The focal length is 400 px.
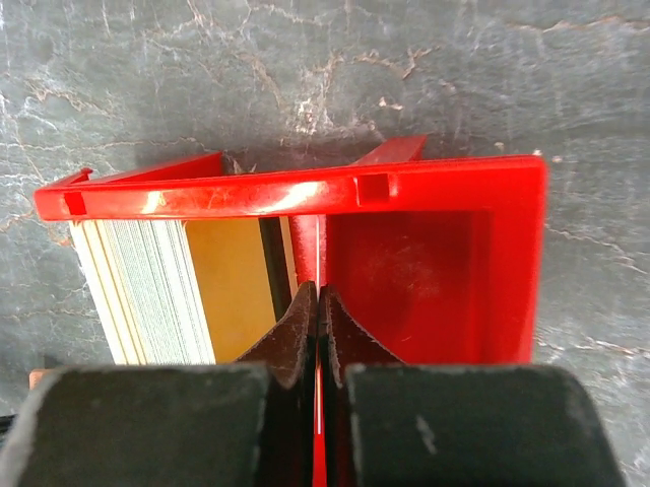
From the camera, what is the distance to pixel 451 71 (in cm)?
14.6

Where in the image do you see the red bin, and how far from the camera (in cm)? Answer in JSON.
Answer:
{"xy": [296, 187], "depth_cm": 9.6}

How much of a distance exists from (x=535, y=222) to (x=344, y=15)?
112 mm

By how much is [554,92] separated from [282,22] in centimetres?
10.5

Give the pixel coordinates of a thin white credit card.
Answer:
[318,254]

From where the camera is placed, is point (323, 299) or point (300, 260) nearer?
point (323, 299)

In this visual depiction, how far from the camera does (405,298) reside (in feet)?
0.572

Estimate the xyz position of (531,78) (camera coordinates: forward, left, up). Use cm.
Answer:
(14.0, -7.4, 5.9)

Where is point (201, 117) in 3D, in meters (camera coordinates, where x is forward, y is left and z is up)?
(0.182, 0.056, 0.059)

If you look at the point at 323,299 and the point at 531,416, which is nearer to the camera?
the point at 531,416

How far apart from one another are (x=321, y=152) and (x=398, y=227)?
4.6cm

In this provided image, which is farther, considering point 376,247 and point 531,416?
point 376,247

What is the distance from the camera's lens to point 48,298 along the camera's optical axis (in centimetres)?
25.9

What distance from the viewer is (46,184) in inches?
8.81

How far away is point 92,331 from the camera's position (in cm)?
25.6

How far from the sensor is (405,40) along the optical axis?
0.147m

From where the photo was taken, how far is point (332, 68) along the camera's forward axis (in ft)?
0.518

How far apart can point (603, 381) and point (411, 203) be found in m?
0.146

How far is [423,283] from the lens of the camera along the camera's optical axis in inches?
6.70
